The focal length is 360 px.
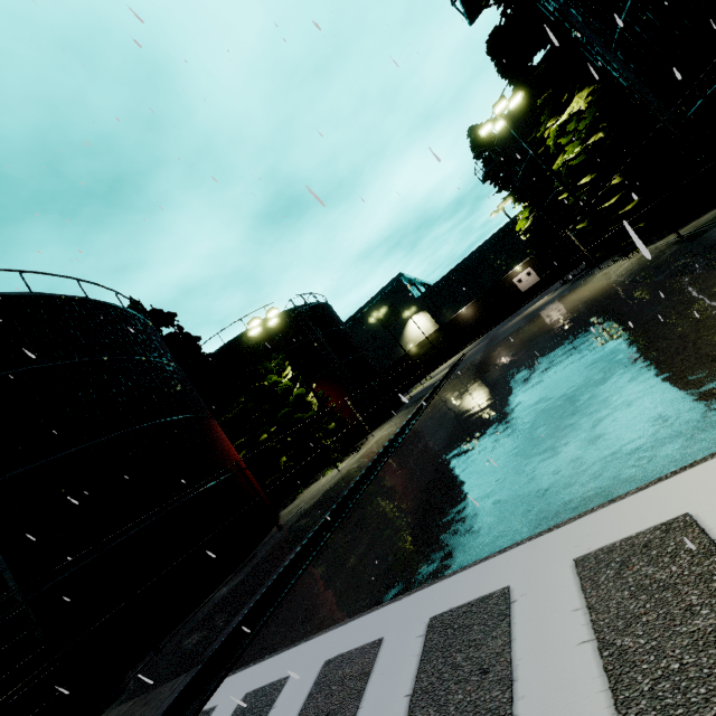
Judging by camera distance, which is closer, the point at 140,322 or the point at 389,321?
the point at 140,322

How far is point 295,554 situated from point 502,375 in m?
8.56

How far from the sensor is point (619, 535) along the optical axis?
267cm

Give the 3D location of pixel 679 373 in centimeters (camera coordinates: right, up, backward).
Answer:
(381, -18, -425)

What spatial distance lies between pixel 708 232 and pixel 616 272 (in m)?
6.28

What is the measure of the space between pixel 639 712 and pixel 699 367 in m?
3.83

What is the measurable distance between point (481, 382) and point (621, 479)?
36.7 ft

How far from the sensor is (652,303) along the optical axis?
7730 millimetres

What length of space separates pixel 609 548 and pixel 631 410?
226cm

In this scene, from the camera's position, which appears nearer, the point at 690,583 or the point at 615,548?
the point at 690,583

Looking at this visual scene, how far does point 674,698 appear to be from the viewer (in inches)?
63.7

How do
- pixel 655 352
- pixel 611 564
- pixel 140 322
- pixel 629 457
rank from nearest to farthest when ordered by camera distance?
pixel 611 564 < pixel 629 457 < pixel 655 352 < pixel 140 322

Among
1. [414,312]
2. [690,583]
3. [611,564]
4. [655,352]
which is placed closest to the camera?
[690,583]

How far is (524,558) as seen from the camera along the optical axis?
3.14 meters

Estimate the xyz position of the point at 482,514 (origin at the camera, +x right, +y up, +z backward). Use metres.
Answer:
(1.52, -1.91, -4.37)

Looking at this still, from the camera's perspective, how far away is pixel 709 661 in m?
1.65

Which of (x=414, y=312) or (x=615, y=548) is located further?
(x=414, y=312)

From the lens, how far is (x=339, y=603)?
4.80 meters

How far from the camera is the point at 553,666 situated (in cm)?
212

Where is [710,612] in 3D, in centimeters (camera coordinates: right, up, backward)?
(180, -130, -183)

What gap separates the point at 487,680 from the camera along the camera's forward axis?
7.61 feet

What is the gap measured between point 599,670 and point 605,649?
5.0 inches

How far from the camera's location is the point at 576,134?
18219mm
